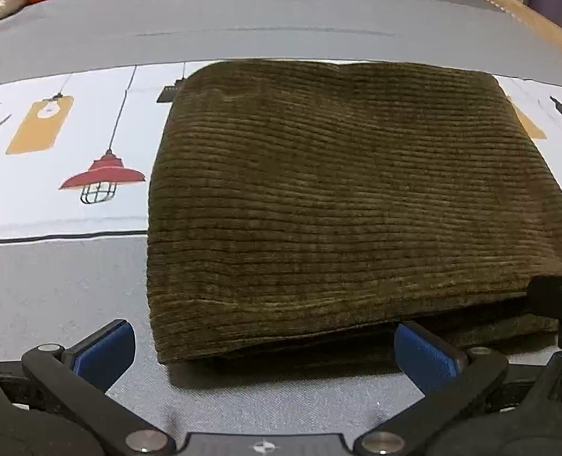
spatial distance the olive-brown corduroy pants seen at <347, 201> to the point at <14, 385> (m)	0.23
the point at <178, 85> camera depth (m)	0.47
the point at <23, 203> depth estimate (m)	0.31
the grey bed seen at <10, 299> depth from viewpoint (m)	0.24
